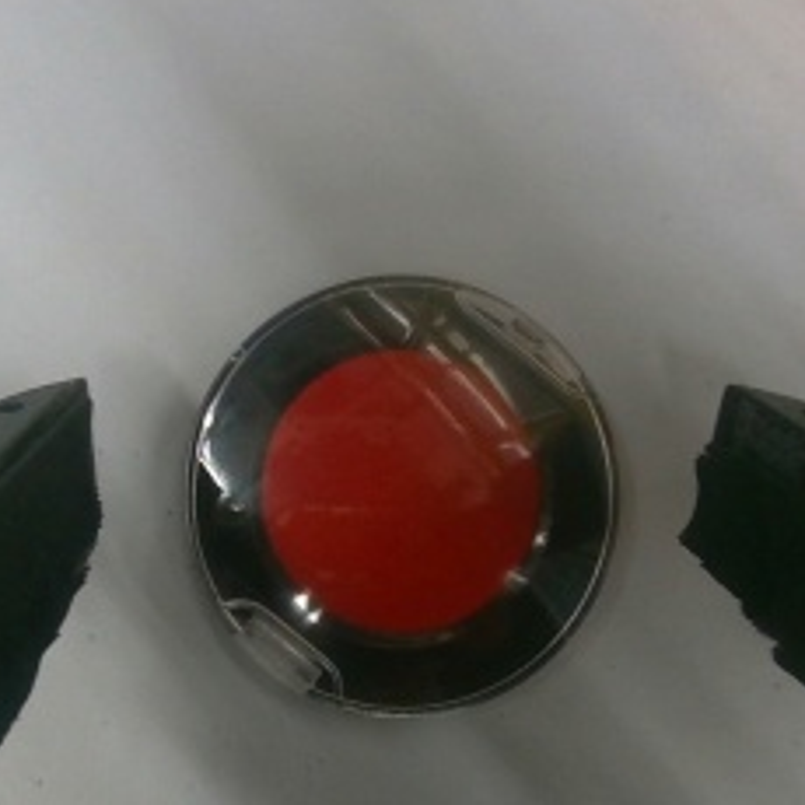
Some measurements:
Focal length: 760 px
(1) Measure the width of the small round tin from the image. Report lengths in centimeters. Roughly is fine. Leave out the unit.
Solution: 6
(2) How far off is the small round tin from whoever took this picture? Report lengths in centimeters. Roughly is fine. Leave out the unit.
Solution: 11
